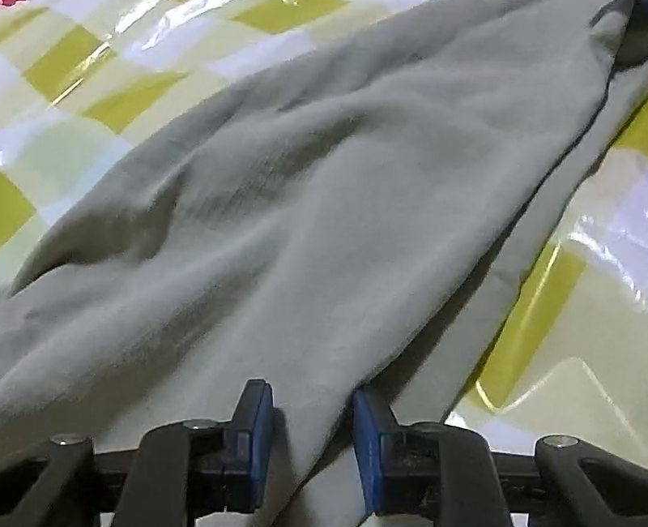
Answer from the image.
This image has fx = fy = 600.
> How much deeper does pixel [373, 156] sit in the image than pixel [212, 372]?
Roughly 4.4 centimeters.
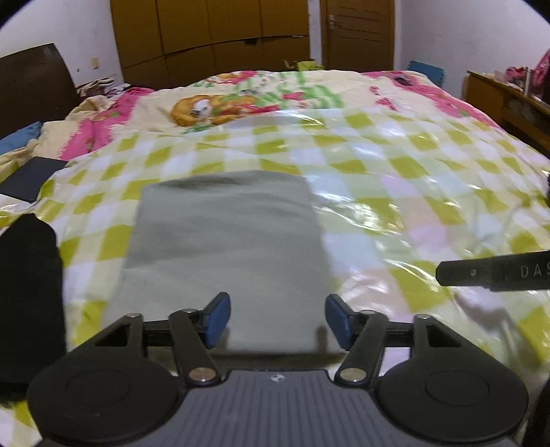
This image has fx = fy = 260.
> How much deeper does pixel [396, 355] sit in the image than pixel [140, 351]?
Roughly 9.3 centimeters.
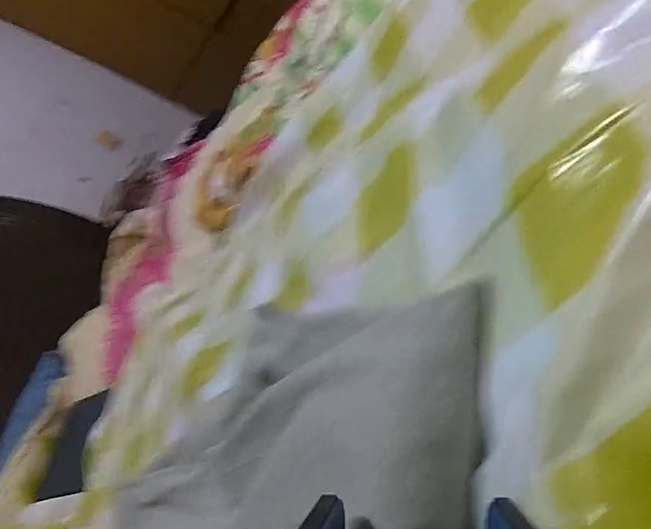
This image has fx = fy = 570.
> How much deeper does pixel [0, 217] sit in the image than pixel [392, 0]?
Roughly 109.8 centimeters.
